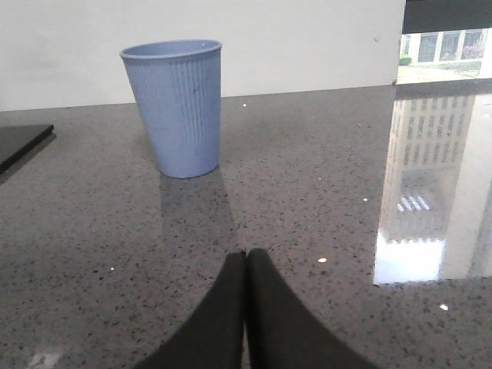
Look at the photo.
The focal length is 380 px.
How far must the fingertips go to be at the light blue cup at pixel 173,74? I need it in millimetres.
about 205 mm
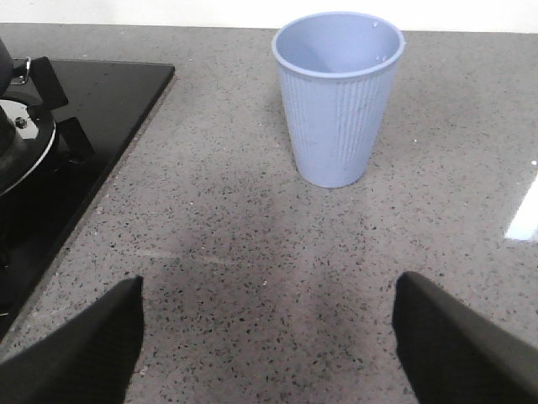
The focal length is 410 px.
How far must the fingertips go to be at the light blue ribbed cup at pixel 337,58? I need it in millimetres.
about 238 mm
